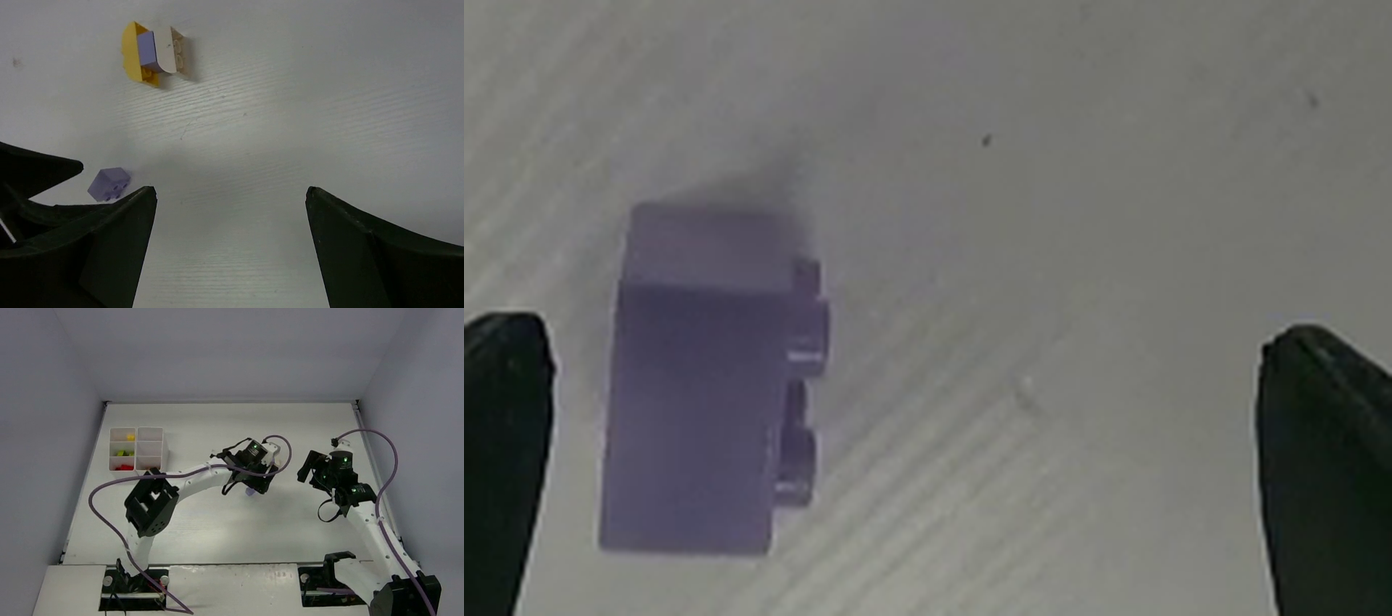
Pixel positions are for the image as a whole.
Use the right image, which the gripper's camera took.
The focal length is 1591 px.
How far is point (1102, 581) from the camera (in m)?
0.217
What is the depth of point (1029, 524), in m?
0.213
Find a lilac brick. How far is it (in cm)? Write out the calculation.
Pixel: (708, 382)
Edges: (609, 368), (807, 381)
Apparent size = √((807 − 609)² + (381 − 368)²) = 198 px
Physical size ≈ 2.2 cm
Distance = focal length × physical size / apparent size = 1591 × 2.2 / 198 = 17.7 cm
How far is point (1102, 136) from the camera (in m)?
0.201
